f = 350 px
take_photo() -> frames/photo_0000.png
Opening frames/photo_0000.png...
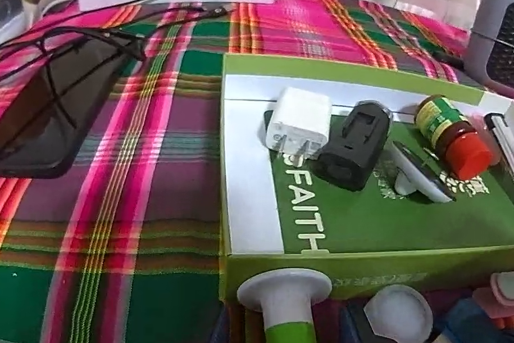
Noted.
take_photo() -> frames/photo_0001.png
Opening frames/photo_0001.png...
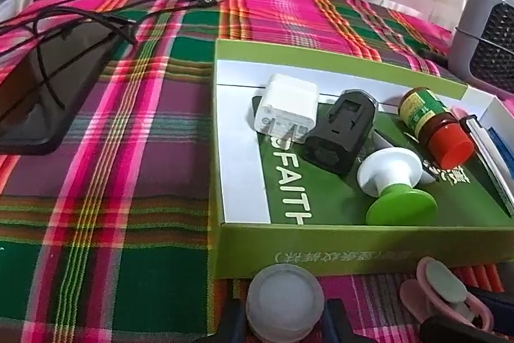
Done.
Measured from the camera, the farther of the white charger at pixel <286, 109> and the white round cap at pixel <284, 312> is the white charger.
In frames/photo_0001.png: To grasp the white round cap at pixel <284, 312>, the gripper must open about 2.7 centimetres.
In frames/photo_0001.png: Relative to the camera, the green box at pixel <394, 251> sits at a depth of 13.5 centimetres.
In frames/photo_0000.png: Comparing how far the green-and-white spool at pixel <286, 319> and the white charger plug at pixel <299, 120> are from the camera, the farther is the white charger plug.
